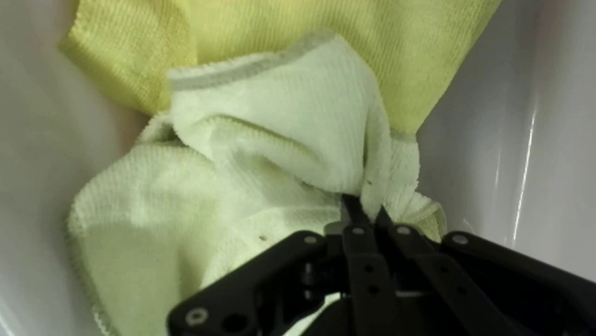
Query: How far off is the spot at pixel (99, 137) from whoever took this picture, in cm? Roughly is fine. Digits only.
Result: 15
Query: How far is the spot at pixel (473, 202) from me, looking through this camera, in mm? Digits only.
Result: 211
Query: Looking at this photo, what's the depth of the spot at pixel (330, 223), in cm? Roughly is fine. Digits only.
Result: 15
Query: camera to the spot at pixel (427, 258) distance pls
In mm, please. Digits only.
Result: 102
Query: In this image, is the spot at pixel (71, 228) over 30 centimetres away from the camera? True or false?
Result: false
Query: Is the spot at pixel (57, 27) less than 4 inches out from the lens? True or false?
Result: false
